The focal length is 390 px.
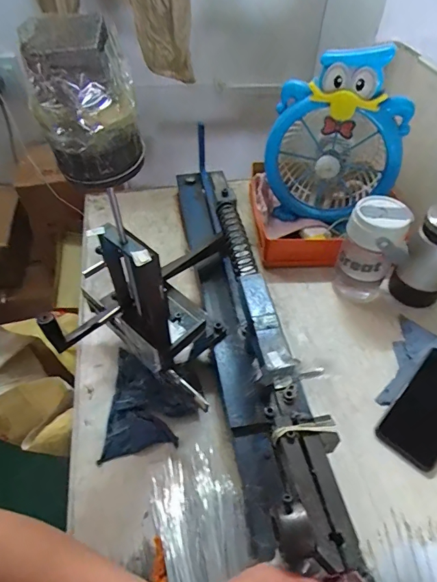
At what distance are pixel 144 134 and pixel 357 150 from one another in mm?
635

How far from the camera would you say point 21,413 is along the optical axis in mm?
630

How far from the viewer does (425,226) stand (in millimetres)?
565

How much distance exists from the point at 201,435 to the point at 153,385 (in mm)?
89

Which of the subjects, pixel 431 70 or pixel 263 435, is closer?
pixel 263 435

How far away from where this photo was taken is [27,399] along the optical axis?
2.028 ft

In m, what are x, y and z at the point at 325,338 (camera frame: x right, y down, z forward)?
(0.165, 0.074, 0.601)

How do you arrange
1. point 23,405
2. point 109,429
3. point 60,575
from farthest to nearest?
point 23,405 > point 109,429 > point 60,575

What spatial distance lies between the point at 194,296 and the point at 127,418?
0.239m

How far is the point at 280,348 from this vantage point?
39.3cm

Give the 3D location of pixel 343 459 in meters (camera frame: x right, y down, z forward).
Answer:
(0.152, 0.204, 0.469)

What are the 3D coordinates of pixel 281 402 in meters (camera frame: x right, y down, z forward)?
(0.058, 0.104, 0.359)

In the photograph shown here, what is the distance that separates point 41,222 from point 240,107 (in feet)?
2.172

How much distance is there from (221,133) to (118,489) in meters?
0.953

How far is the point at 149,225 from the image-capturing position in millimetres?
770

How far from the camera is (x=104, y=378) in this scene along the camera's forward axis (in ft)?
1.814

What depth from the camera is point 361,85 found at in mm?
591

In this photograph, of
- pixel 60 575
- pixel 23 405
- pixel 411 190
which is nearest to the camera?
pixel 60 575

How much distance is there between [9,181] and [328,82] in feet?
3.299

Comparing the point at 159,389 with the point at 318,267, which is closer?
the point at 159,389

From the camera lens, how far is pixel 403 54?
2.296 feet

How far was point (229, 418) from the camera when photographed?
45.7cm

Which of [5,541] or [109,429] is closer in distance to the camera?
[5,541]
